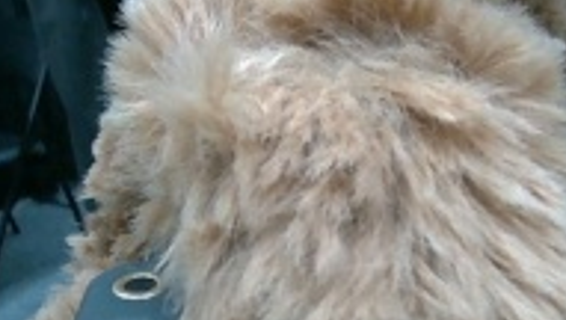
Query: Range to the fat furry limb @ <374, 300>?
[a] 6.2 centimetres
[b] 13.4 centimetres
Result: [a] 6.2 centimetres
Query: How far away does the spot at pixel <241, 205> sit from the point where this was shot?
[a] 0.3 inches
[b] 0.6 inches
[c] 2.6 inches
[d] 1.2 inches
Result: [c] 2.6 inches
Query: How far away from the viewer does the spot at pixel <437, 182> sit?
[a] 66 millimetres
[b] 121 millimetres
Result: [a] 66 millimetres
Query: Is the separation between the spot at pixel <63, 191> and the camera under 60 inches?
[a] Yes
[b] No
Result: [b] No
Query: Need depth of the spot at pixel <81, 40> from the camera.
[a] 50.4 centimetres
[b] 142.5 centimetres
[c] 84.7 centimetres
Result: [b] 142.5 centimetres
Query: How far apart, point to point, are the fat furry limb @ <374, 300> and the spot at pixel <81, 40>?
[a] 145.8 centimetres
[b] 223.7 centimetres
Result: [a] 145.8 centimetres
